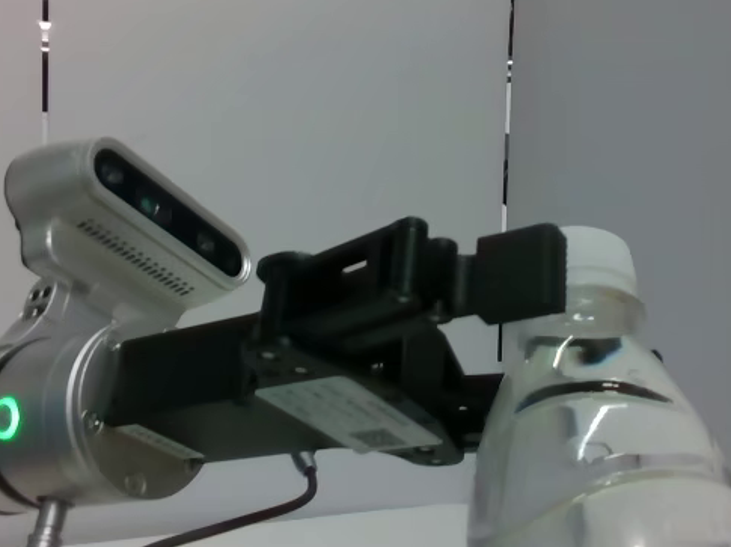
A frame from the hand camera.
what depth is point [166, 365] at
(A) 44.5 centimetres
(B) 28.9 centimetres
(C) 68.6 centimetres
(D) 105.7 centimetres
(B)

what depth is point [460, 21] at
(A) 39.7 centimetres
(B) 82.8 centimetres
(B)

what depth is point [157, 356] at
(A) 141.2 centimetres
(B) 64.2 centimetres
(C) 29.2 centimetres
(D) 310.5 centimetres
(C)

what depth is point [317, 505] at
(A) 135.2 centimetres
(B) 82.2 centimetres
(B)

what depth is point [273, 338] at
(A) 47.4 centimetres
(B) 12.6 centimetres
(C) 24.4 centimetres
(D) 92.1 centimetres
(C)

what depth is point [267, 485] at
(A) 80.4 centimetres
(B) 41.3 centimetres
(A)

distance from camera to point [585, 113]?
(A) 73.3 centimetres
(B) 33.7 centimetres
(A)

How far does point [585, 113] sit from point [157, 356]?
(A) 83.4 centimetres
(B) 52.7 centimetres
(B)

